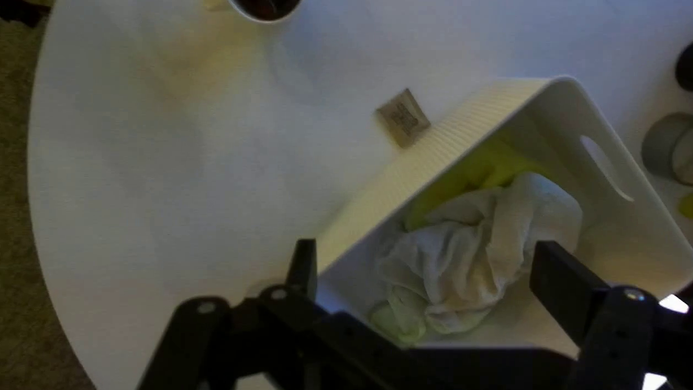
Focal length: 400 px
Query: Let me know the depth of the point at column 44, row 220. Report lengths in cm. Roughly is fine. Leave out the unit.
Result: 57
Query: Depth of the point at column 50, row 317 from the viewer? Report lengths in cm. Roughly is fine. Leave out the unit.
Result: 146
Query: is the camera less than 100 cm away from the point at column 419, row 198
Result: Yes
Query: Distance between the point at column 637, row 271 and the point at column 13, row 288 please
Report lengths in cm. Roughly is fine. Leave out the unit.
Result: 180
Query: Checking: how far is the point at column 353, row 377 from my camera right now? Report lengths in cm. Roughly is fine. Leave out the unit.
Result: 8
